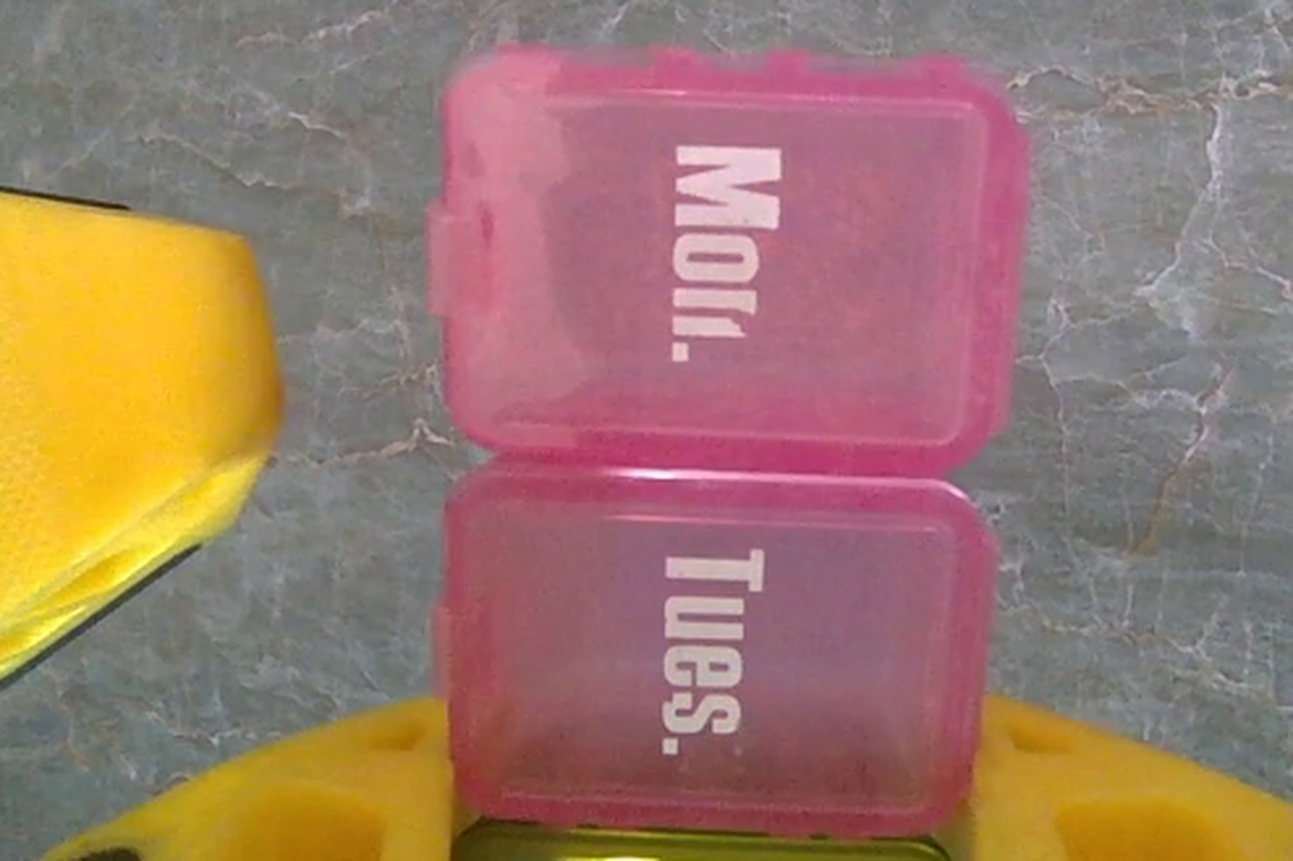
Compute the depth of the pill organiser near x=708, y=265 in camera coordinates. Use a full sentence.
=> The distance from the camera to the pill organiser near x=708, y=265 is 6.8 cm.
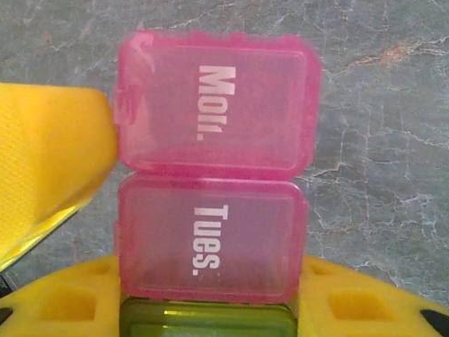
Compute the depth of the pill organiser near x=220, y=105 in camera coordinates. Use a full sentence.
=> The distance from the camera to the pill organiser near x=220, y=105 is 6.9 cm.
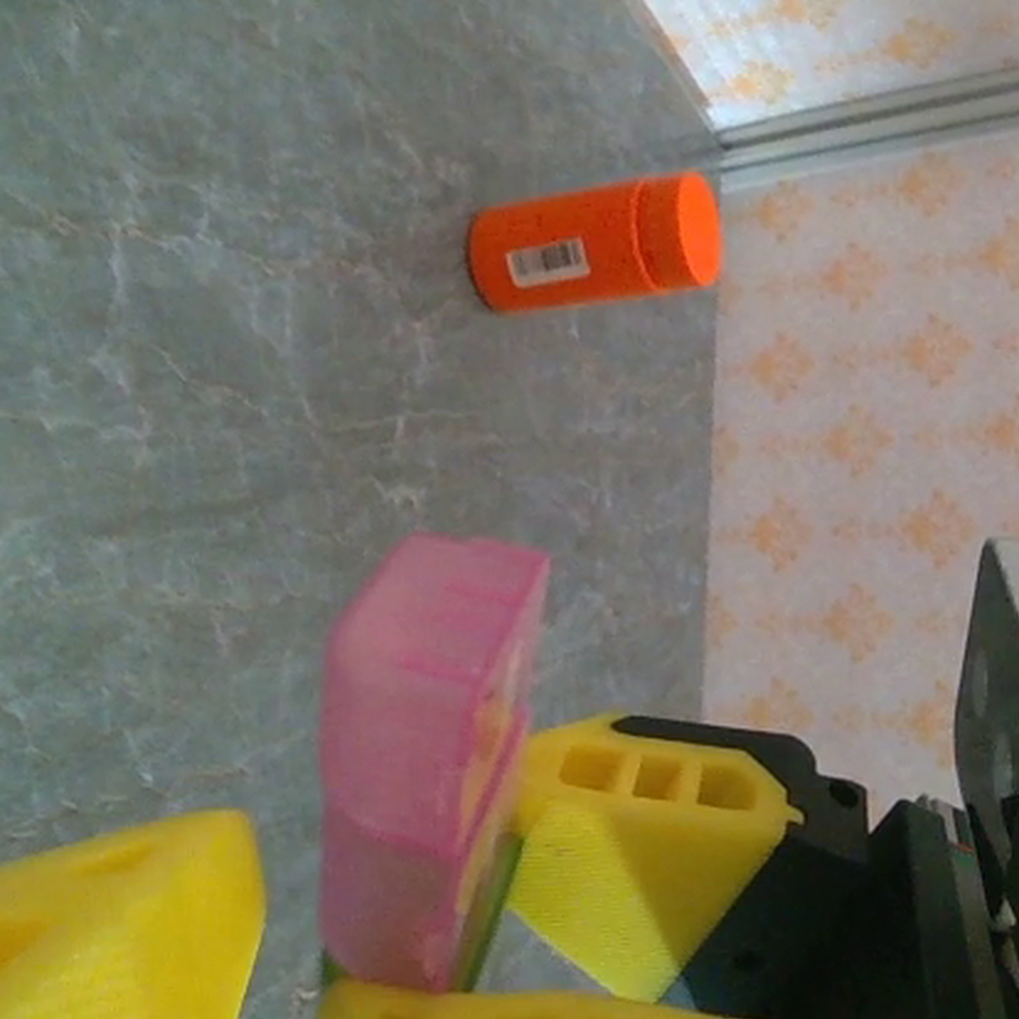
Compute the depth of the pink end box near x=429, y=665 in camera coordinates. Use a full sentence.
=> The distance from the camera to the pink end box near x=429, y=665 is 11.4 cm.
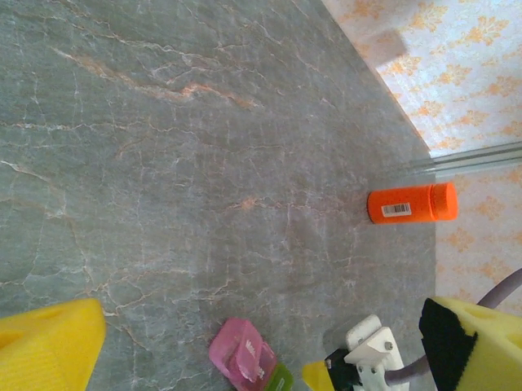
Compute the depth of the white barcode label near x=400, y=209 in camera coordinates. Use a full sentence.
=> The distance from the camera to the white barcode label near x=400, y=209 is 44.7 cm.
